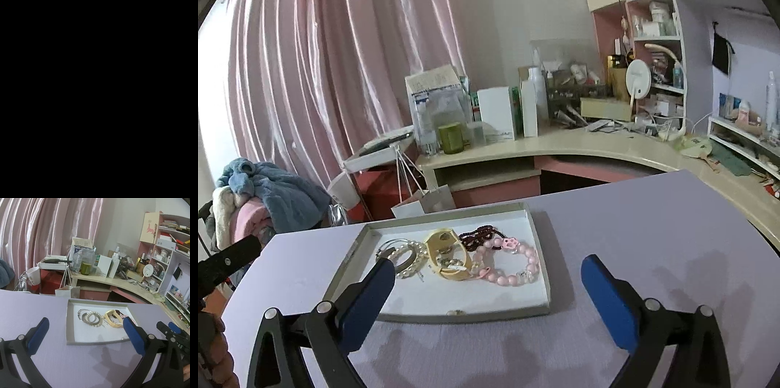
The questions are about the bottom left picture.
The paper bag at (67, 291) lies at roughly 604 mm from the camera.
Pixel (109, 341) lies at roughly 242 mm from the camera.
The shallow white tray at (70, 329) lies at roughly 265 mm from the camera.
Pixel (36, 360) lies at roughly 141 mm from the camera.
